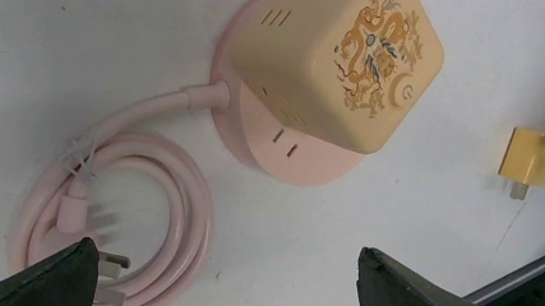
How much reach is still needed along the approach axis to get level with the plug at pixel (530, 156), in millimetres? 198 millimetres
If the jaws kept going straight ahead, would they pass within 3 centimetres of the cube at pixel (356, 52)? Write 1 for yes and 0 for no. 0
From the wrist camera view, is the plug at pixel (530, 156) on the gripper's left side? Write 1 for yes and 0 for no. 0
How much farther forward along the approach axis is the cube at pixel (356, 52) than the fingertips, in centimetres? 7.2 centimetres
